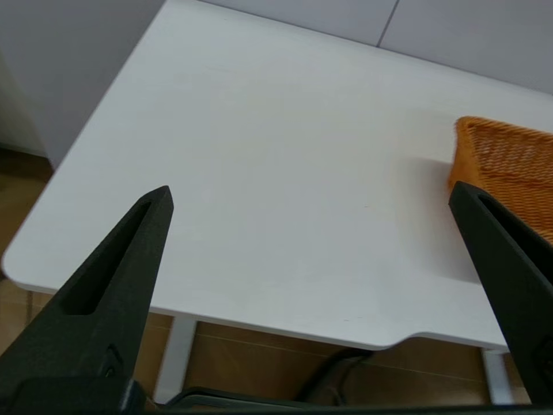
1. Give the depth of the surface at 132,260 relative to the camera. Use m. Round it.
roughly 0.09 metres
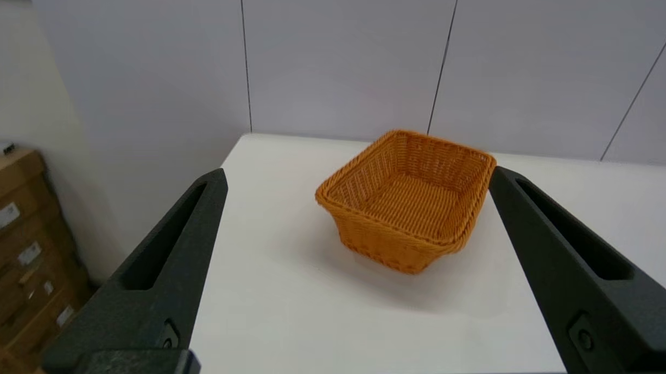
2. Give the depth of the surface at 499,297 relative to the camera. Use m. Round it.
roughly 0.44 metres
